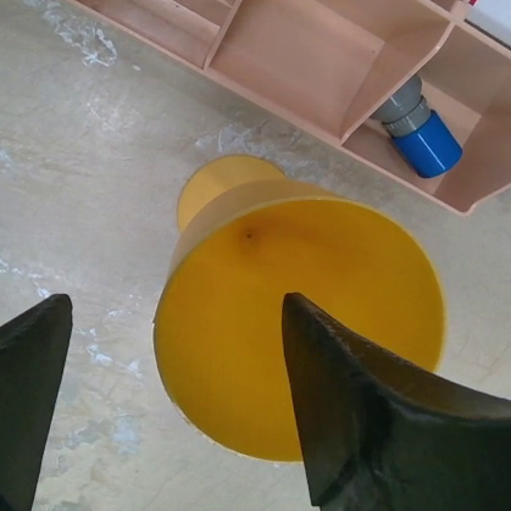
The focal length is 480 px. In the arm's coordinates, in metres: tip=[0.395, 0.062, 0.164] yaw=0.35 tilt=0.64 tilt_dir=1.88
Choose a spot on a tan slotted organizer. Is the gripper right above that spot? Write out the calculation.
Tan slotted organizer: at (278, 14)
Going straight down, the gripper lands at: (176, 304)
Gap right in the picture ≈ 0.052 m
Gap up in the picture ≈ 0.113 m
Picture right, in the arm's axes = (cos(yaw), sin(yaw)) = (cos(0.35), sin(0.35)) = (0.939, 0.343)
Picture up, in the arm's axes = (-sin(yaw), cos(yaw)) = (-0.343, 0.939)
Move = gap right * picture right + gap up * picture up = 0.052 * (0.939, 0.343) + 0.113 * (-0.343, 0.939) = (0.010, 0.124) m
New position = tip + move = (0.395, 0.062) + (0.010, 0.124) = (0.405, 0.186) m
Distance to move = sqrt(0.010^2 + 0.124^2) = 0.124 m
Lined up (within 0.02 m)? 0.124 >= 0.02, so no
